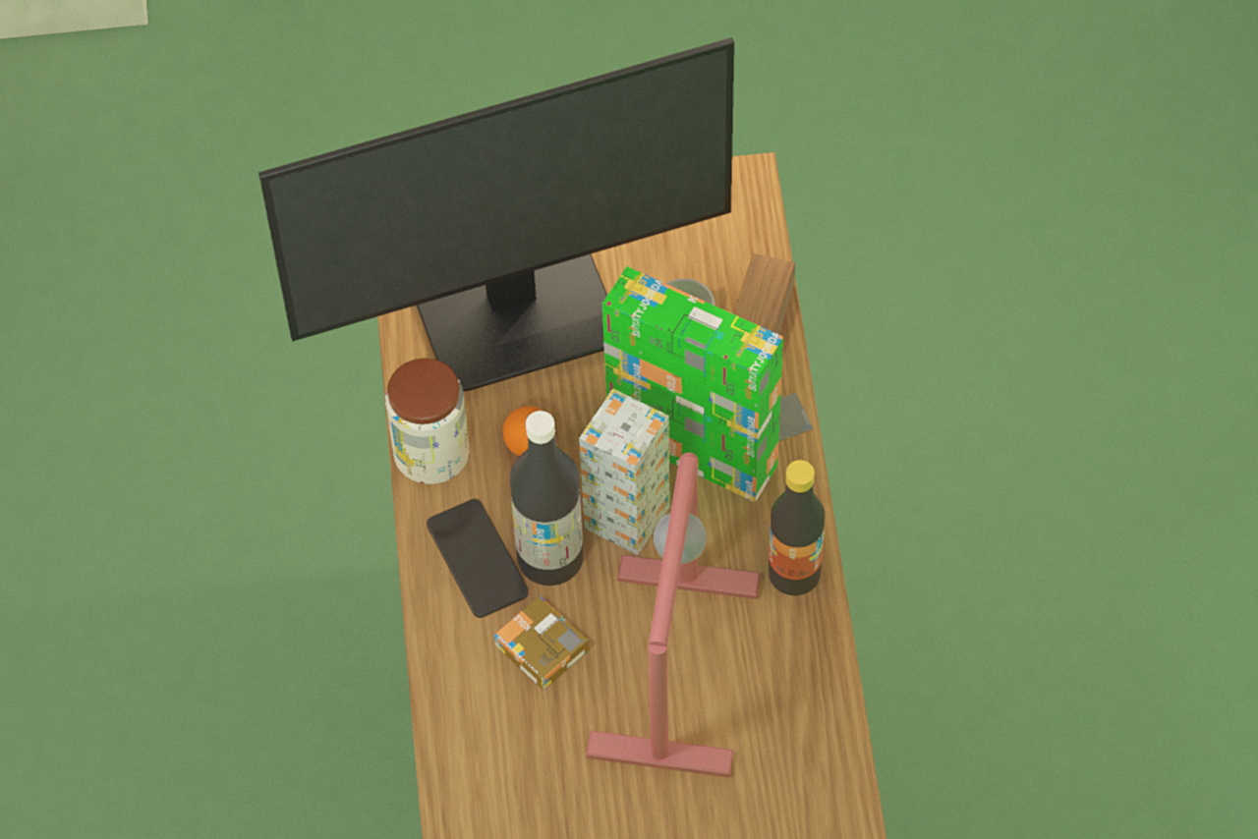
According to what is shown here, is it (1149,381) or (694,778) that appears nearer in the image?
(694,778)

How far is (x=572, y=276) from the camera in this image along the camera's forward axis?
398.7cm

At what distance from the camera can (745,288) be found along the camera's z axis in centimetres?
393.1

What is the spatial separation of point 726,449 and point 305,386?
3.678 ft

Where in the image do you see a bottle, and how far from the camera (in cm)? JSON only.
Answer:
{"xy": [796, 533], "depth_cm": 365.2}

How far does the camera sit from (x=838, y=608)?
148.25 inches

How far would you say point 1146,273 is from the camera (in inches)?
189.09

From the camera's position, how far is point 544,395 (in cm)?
391.5

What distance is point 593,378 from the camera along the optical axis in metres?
3.926

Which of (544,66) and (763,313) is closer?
(763,313)

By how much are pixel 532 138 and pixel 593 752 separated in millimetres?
681

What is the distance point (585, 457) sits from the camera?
3.674 metres

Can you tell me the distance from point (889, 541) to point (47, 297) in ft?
4.169

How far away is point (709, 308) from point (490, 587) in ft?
1.381

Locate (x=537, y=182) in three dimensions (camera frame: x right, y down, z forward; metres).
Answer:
(-0.104, -0.268, 3.747)

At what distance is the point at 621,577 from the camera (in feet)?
12.395

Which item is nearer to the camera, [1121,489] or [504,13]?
[1121,489]

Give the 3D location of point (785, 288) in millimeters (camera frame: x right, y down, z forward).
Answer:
(185, -155, 3930)
